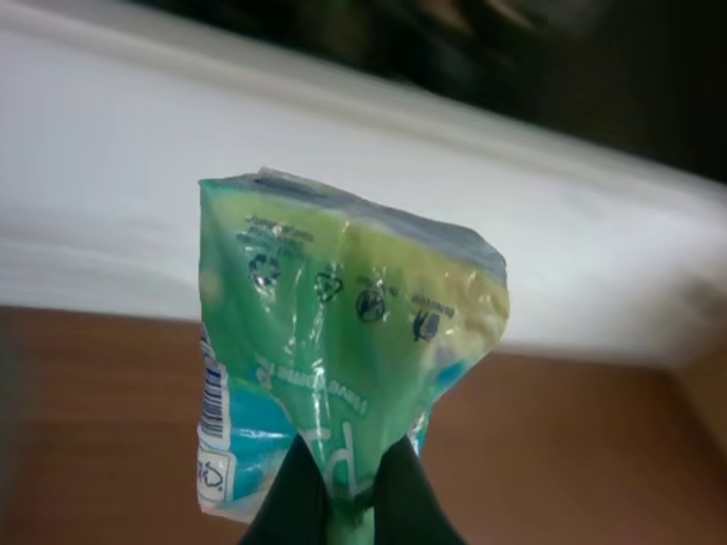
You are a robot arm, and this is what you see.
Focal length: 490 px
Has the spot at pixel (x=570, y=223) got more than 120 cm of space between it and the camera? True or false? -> false
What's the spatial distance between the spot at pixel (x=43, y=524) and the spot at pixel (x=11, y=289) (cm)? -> The distance is about 27.8 cm.
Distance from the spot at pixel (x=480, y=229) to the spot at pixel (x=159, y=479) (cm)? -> That's roughly 49.9 cm.
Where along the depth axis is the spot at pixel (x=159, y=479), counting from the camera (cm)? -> 54.4 cm.
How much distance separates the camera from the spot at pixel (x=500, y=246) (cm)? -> Somewhere near 70.1 cm.
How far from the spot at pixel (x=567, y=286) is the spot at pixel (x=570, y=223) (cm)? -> Approximately 15.7 cm.
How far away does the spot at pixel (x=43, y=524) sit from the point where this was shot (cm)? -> Estimated at 47.4 cm.
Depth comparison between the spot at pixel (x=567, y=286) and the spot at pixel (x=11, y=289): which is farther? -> The spot at pixel (x=567, y=286) is farther.
